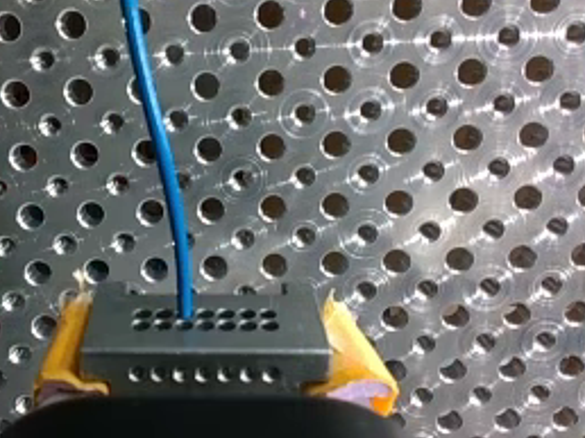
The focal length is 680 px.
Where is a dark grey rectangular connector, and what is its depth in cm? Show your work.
Pixel: (250, 348)
Edges: (85, 339), (325, 339)
Size in pixels = 325 - 85 = 240 px
Physical size ~ 4.0 cm
Depth = focal length * physical size / size in pixels = 680 * 4.0 / 240 = 11.3 cm
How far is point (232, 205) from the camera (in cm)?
22.3
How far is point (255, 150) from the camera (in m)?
0.217
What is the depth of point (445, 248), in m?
0.224
